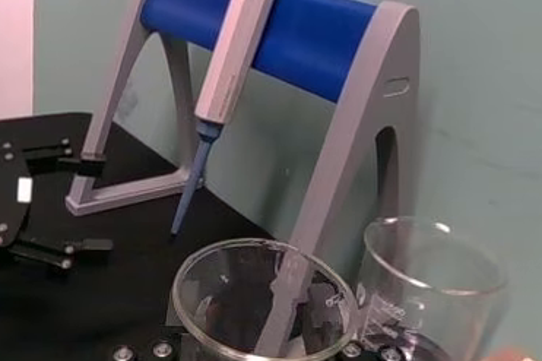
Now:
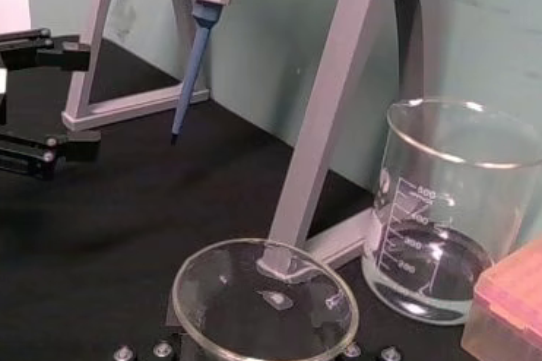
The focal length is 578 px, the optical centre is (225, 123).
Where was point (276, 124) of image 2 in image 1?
[265, 218]
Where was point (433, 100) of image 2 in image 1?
[406, 217]
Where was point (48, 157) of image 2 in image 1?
[66, 264]
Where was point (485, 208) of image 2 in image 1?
[448, 326]
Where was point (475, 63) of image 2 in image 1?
[444, 186]
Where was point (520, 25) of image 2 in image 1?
[483, 159]
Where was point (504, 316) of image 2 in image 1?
out of view
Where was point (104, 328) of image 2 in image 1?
out of view
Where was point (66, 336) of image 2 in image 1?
out of view
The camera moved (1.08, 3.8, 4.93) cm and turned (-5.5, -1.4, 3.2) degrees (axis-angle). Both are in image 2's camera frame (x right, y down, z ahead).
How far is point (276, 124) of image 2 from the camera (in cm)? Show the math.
In image 1: (265, 218)
Lens distortion: small
With the camera's turn undone = (265, 218) rotated by (5.5, 1.4, -3.2) degrees = (282, 159)
Shift in y = 159 - 124 = 35 px
Pixels from centre = 159 - 123 = 36 px
Depth = (focal length * move down - pixels from centre * move ahead) / shift = (578 * 3.8 - 36 * 4.93) / 35 = (2196.4 - 177.48) / 35 = 2018.92 / 35 = 57.7 cm
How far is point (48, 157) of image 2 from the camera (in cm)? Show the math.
In image 1: (66, 264)
Lens distortion: small
With the camera's turn undone = (66, 264) rotated by (5.5, 1.4, -3.2) degrees = (90, 214)
Shift in y = 214 - 157 = 57 px
Pixels from centre = 214 - 123 = 91 px
Depth = (focal length * move down - pixels from centre * move ahead) / shift = (578 * 3.8 - 91 * 4.93) / 57 = (2196.4 - 448.63) / 57 = 1747.77 / 57 = 30.7 cm
